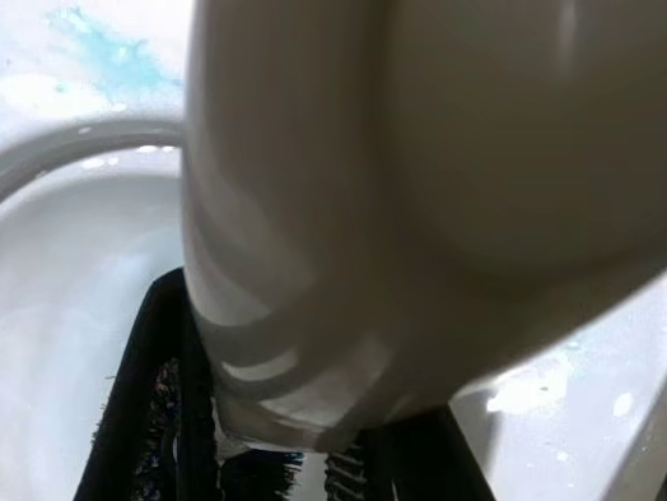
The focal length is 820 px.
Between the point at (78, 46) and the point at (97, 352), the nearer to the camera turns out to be the point at (78, 46).
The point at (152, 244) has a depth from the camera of 46 cm.
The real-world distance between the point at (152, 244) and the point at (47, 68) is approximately 14 cm.
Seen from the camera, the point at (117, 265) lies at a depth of 47 cm.
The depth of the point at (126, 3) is 34 cm.
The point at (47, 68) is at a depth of 34 cm.
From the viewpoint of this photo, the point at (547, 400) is 35 cm away.
